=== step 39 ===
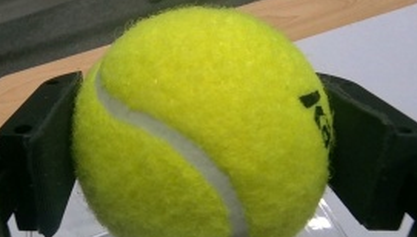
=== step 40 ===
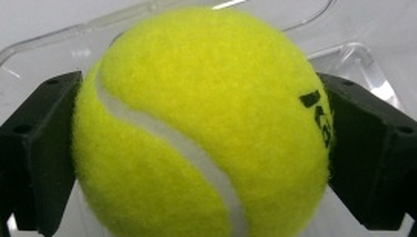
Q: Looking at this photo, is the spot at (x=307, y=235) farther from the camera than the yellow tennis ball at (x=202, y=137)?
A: yes
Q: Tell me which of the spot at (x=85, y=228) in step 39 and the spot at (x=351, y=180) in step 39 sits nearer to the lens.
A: spot at (x=351, y=180) in step 39
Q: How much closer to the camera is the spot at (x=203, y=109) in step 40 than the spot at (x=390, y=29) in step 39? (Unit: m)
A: 0.303
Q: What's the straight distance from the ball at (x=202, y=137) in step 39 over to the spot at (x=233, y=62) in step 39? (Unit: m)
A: 0.019
